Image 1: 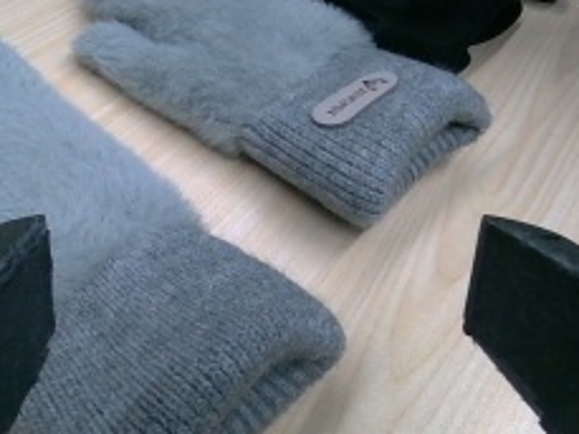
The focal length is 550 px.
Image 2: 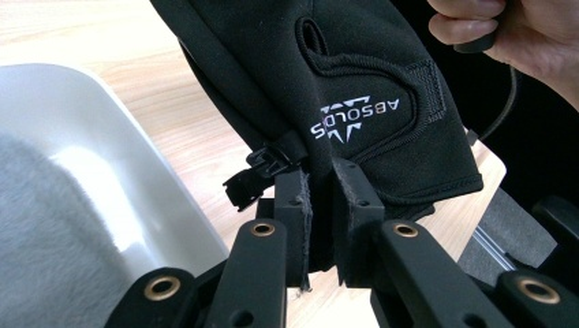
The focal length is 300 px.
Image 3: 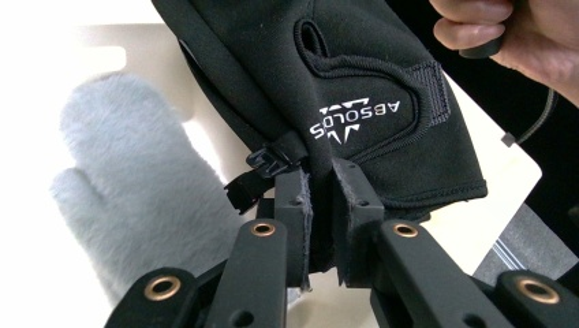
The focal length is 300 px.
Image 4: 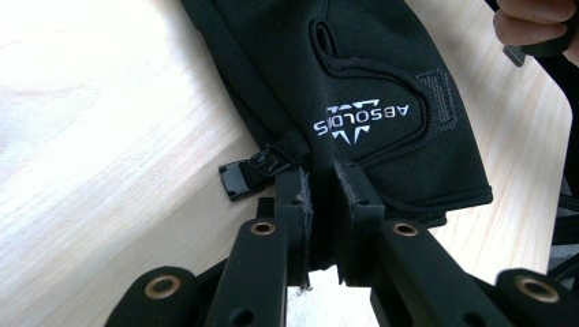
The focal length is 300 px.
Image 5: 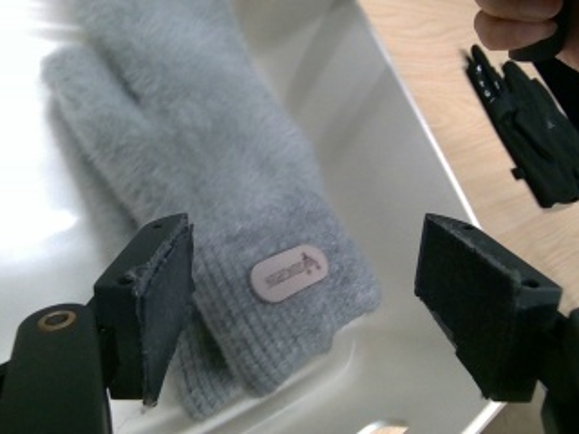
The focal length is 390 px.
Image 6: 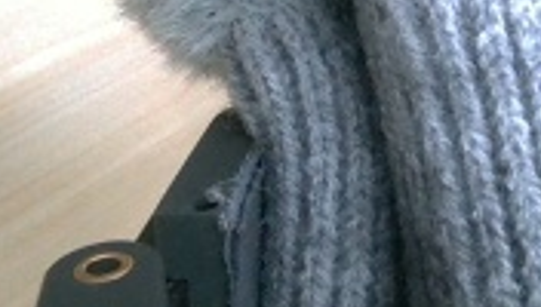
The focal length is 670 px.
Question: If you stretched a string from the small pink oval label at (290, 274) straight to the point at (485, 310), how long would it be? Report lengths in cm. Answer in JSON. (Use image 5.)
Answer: {"result_cm": 8.4}

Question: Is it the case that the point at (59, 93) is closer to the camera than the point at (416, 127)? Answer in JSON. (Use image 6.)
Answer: {"result": false}

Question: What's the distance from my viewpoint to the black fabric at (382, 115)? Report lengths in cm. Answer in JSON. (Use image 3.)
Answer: {"result_cm": 11.6}

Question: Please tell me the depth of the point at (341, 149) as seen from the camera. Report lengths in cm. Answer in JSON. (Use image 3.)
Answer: {"result_cm": 10.9}

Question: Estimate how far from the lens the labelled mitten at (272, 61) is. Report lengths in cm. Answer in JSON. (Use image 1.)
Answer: {"result_cm": 22.9}

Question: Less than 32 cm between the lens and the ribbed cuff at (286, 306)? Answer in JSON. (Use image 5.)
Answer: {"result": true}

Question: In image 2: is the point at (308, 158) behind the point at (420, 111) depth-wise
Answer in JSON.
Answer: {"result": false}

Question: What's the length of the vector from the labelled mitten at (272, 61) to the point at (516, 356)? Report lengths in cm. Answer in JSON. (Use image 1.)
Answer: {"result_cm": 16.8}

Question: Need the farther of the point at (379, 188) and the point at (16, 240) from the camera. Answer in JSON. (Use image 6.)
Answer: {"result": "point at (16, 240)"}

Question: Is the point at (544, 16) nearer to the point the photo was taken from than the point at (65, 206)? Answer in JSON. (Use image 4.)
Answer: {"result": false}

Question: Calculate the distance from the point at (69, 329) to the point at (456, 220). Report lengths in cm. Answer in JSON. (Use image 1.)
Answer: {"result_cm": 14.7}

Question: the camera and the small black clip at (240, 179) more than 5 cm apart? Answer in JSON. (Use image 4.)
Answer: {"result": true}

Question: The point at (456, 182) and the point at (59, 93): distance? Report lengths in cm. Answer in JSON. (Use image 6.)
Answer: {"result_cm": 18.2}

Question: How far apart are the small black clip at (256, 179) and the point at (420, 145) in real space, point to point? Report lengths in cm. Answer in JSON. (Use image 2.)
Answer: {"result_cm": 7.4}

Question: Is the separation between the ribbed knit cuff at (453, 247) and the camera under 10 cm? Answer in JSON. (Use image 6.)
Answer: {"result": true}

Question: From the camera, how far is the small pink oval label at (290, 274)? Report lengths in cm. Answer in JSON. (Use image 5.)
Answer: {"result_cm": 15.3}

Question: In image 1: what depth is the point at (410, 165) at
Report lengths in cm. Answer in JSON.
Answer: {"result_cm": 20.3}

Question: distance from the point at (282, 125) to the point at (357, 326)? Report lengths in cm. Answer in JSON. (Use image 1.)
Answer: {"result_cm": 7.7}

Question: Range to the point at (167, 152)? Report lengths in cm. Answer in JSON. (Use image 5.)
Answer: {"result_cm": 15.2}

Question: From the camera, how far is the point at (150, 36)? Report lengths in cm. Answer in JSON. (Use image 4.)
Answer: {"result_cm": 12.3}

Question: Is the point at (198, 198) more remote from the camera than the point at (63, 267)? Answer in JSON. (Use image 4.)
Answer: {"result": true}

